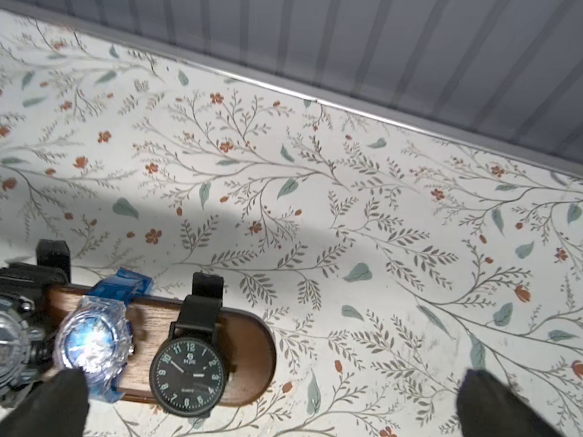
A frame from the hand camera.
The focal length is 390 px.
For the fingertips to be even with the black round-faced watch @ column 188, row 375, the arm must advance 71 millimeters.
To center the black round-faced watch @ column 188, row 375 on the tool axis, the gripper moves 47 millimeters left and 87 millimeters down.
